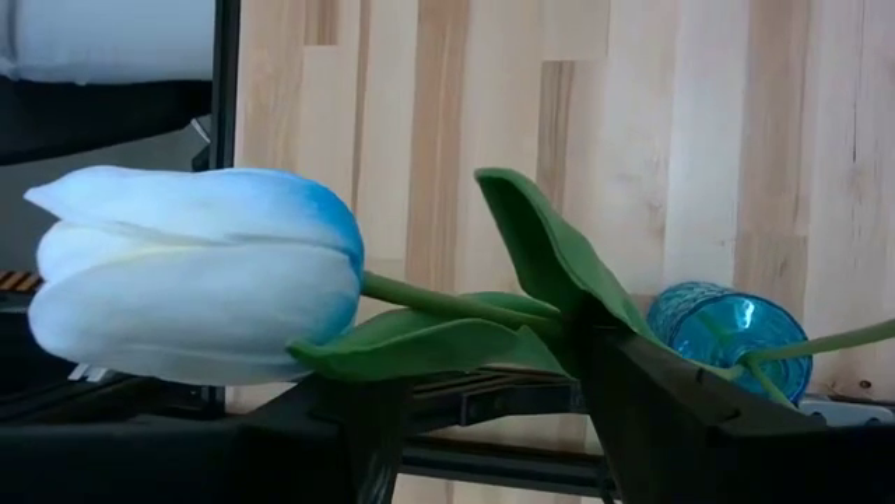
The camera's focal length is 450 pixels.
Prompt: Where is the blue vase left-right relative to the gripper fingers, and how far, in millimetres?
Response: 120 right

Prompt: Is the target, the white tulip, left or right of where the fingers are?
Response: left

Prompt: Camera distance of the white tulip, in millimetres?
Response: 78

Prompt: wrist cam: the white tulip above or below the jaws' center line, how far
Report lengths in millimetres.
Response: 26 up

